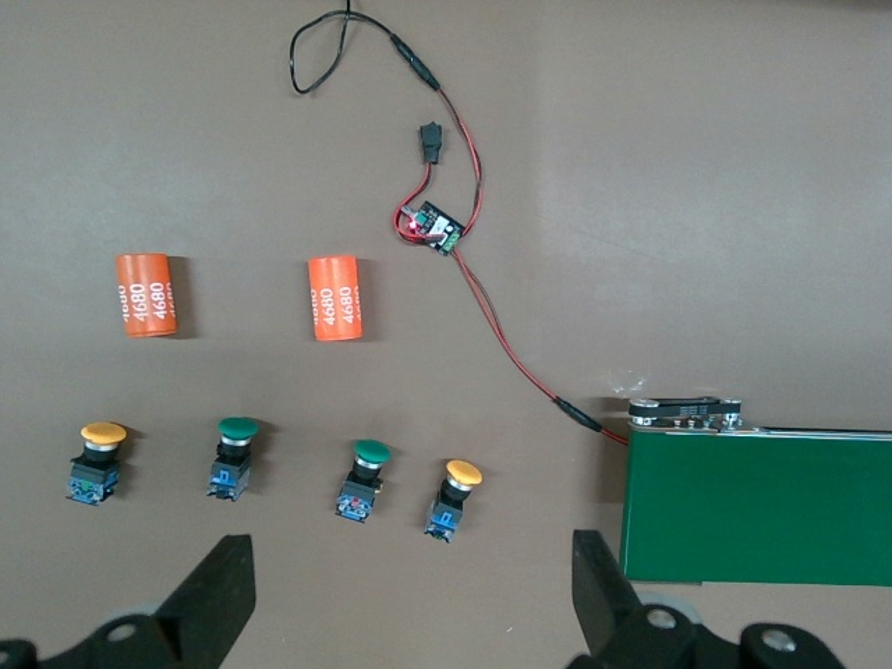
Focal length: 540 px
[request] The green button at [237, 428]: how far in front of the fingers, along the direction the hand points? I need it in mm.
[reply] 375
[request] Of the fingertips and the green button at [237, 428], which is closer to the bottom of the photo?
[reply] the fingertips
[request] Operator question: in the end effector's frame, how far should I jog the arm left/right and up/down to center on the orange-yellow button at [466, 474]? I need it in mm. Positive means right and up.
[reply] 26, -108
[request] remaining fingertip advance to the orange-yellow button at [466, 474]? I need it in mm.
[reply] 379
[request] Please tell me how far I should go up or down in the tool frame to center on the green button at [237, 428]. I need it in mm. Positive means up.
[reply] -60
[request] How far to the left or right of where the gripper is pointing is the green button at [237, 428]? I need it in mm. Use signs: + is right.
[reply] -205
